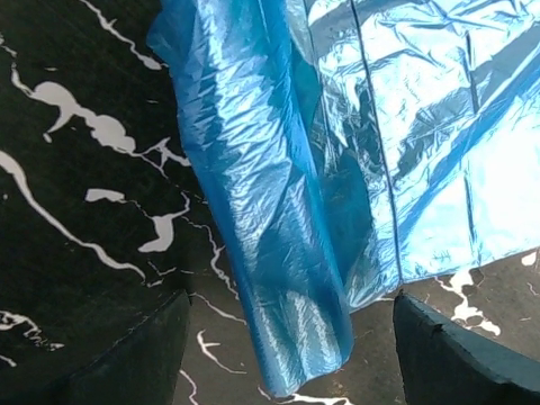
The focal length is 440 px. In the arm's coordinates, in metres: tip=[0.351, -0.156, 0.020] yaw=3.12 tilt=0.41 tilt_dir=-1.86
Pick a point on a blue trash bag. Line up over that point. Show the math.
Blue trash bag: at (394, 126)
Where the gripper would land: (288, 299)
Offset right in the image ~ 0.032 m
Offset up in the image ~ 0.057 m
Image right, in the arm's axes = (cos(yaw), sin(yaw)) = (cos(3.12), sin(3.12)) = (-1.000, 0.022)
Image up, in the arm's axes = (-sin(yaw), cos(yaw)) = (-0.022, -1.000)
Move = offset right * image right + offset up * image up = 0.032 * (-1.000, 0.022) + 0.057 * (-0.022, -1.000) = (-0.033, -0.056) m
New position = tip + move = (0.351, -0.156) + (-0.033, -0.056) = (0.318, -0.212) m
Distance to move = sqrt((-0.033)**2 + (-0.056)**2) = 0.065 m
Lined up already (within 0.02 m)? 0.065 >= 0.02, so no
